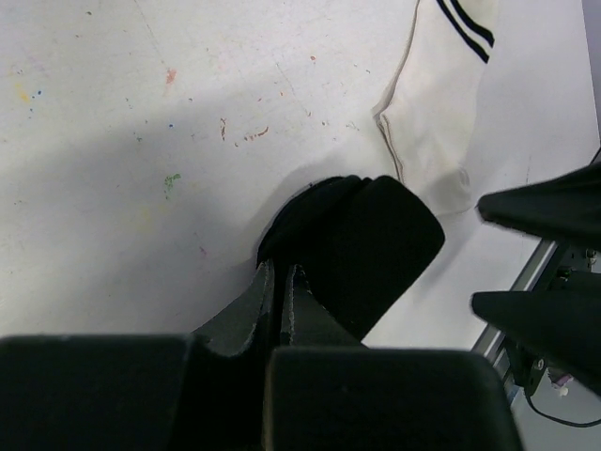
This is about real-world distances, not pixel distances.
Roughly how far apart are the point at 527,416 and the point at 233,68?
387 mm

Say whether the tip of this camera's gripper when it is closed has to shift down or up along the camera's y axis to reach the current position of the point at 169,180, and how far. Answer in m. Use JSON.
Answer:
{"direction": "up", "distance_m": 0.035}

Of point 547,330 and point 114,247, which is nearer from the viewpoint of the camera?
point 114,247

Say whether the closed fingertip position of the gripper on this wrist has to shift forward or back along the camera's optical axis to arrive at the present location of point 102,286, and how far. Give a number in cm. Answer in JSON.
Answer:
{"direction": "back", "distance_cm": 2.5}

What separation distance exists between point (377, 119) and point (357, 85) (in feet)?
0.07

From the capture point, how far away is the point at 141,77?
0.13 m

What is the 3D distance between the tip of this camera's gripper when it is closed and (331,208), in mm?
33

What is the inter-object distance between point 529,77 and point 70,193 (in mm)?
375

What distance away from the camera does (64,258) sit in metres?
0.12

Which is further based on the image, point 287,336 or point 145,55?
point 145,55

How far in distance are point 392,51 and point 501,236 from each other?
0.18 m

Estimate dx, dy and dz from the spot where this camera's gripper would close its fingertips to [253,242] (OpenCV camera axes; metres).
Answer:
(-0.014, -0.011, 0.011)

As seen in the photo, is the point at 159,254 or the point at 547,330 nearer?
the point at 159,254

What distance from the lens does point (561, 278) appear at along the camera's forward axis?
0.34m

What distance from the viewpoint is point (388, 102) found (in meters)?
0.21

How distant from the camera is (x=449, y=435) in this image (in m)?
0.03

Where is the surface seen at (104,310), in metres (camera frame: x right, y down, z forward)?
(-0.067, 0.028, 0.125)

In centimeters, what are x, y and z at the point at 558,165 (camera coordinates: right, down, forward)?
(27.3, -6.5, 38.3)

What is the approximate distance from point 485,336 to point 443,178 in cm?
14.4

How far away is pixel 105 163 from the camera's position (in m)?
0.12

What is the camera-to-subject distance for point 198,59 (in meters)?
0.14

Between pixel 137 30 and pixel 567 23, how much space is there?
45.2 cm

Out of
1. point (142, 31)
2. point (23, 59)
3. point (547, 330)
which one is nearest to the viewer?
point (23, 59)

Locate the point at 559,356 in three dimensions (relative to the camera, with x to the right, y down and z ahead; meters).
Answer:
(0.112, 0.055, 0.157)

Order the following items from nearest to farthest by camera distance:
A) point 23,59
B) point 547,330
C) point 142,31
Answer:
point 23,59 → point 142,31 → point 547,330

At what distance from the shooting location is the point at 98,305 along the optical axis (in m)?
0.12

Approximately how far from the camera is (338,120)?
189mm
